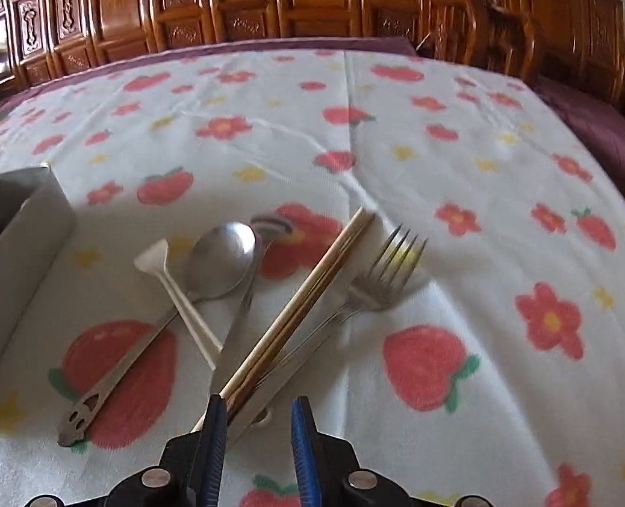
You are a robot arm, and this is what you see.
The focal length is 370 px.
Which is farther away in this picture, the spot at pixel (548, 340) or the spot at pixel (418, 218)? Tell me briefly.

The spot at pixel (418, 218) is more distant.

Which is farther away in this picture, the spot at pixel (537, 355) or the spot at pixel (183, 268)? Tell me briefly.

The spot at pixel (183, 268) is more distant.

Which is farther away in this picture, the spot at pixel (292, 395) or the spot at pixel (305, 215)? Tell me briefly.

The spot at pixel (305, 215) is more distant.

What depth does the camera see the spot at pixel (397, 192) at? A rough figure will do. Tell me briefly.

Looks like 0.28 metres.

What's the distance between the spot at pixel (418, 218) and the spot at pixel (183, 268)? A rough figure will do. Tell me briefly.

It's about 0.16 metres.

